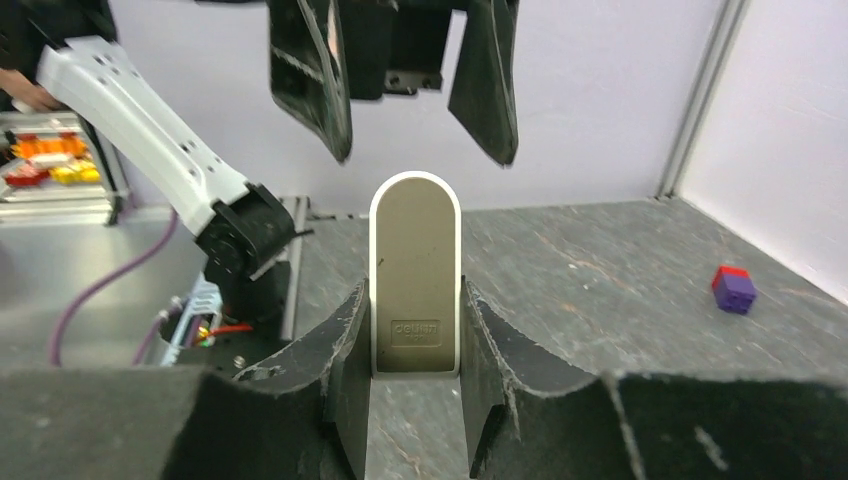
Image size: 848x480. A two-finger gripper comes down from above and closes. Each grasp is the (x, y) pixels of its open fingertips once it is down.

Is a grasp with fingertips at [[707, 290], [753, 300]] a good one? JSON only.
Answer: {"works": true}

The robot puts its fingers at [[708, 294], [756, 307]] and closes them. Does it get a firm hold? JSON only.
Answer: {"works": true}

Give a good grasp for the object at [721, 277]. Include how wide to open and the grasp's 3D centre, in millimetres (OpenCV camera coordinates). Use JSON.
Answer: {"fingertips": [[709, 275], [753, 317]], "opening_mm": 87, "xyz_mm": [400, 70, 556]}

